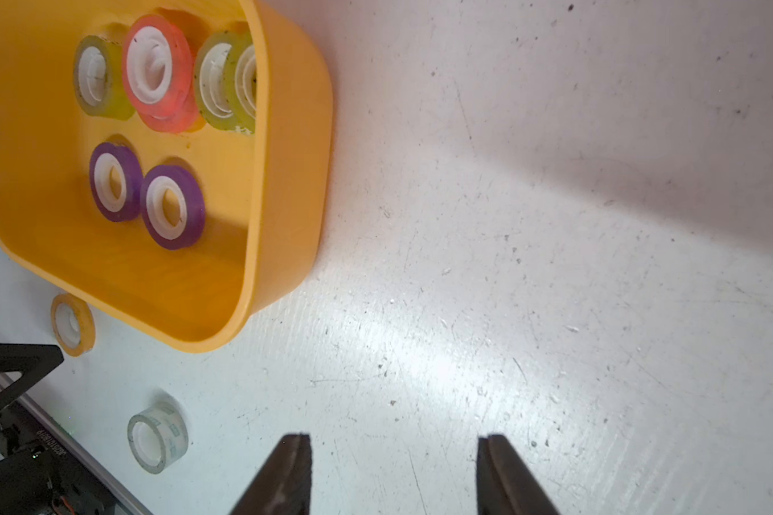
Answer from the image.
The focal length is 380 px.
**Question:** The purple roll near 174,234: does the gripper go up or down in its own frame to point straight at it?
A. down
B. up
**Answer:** A

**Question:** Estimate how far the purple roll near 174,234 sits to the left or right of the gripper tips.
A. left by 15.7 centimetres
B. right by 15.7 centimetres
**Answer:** A

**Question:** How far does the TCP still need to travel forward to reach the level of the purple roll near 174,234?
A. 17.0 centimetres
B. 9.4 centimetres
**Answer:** A

